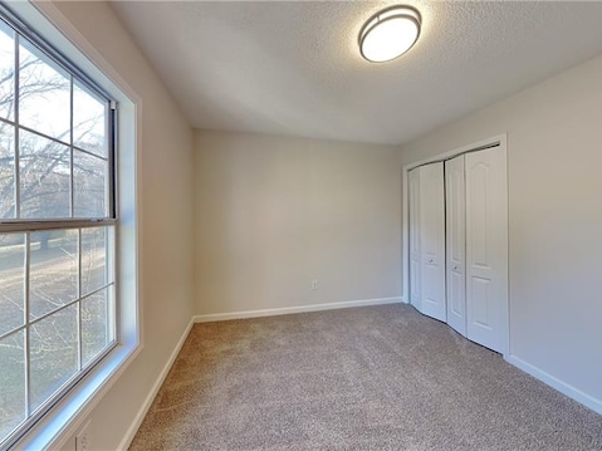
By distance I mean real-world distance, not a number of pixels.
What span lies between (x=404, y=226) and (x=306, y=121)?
207 centimetres

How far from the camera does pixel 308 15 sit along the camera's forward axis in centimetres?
138

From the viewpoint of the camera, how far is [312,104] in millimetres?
2449

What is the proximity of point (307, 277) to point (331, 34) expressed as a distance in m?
2.71

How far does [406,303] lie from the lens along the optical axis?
12.6 feet

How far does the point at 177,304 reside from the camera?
2466 millimetres

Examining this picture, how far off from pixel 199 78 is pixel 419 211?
9.71 feet

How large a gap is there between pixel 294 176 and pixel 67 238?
103 inches

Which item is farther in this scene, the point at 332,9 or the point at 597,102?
the point at 597,102

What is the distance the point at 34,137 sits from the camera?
963 millimetres

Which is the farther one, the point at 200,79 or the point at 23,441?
the point at 200,79

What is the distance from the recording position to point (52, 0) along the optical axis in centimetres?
90

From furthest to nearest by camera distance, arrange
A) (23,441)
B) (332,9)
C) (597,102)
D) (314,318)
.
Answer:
(314,318)
(597,102)
(332,9)
(23,441)

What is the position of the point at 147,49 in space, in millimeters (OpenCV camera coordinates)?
(-954, -1092, 1613)

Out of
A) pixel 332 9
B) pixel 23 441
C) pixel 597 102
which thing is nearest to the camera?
pixel 23 441

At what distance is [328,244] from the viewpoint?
3.62m

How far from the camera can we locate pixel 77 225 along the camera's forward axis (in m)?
1.17

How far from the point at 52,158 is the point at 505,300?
3.29 meters

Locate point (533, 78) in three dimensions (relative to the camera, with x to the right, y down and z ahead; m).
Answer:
(1.74, -1.10, 2.01)

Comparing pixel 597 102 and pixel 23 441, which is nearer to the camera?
pixel 23 441

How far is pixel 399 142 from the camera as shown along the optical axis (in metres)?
3.71

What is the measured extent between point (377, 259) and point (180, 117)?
9.95 ft

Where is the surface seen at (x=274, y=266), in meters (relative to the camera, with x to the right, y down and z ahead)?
(-0.35, 0.54, 3.43)
